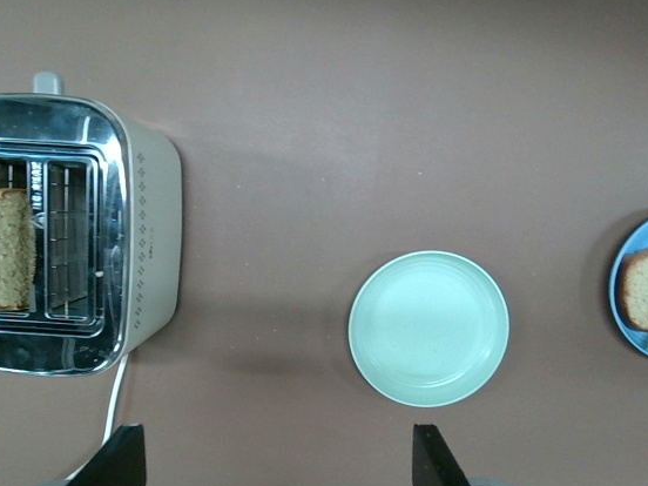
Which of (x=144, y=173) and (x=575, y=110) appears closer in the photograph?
(x=144, y=173)

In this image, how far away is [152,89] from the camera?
0.559 meters

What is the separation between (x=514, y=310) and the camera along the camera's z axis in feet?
1.931

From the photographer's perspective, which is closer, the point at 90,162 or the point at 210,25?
the point at 90,162

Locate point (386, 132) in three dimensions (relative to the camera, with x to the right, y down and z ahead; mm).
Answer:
(77, -137, 570)

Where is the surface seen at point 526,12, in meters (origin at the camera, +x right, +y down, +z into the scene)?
(0.244, -0.279, 0.566)

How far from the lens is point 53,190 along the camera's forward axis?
394 millimetres

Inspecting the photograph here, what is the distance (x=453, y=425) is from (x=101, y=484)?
56.2cm

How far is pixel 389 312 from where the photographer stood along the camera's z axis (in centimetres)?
57.8

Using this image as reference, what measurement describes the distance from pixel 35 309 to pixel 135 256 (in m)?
0.097

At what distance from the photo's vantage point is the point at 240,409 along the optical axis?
586 mm

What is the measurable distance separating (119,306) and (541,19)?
579mm

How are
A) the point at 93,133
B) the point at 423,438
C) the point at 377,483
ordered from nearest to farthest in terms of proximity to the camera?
1. the point at 423,438
2. the point at 93,133
3. the point at 377,483

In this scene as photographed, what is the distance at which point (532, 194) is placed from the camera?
1.902ft

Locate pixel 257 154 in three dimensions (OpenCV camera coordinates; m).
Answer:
(-0.083, -0.110, 0.567)

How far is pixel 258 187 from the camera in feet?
1.870

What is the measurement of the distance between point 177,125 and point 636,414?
703mm

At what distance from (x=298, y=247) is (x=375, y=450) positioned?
0.289 metres

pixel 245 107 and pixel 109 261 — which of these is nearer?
pixel 109 261

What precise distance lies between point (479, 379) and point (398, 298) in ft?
0.480

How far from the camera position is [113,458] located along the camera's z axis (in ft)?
0.403

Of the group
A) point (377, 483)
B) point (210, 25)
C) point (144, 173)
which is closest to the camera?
point (144, 173)

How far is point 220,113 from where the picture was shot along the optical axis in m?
0.563
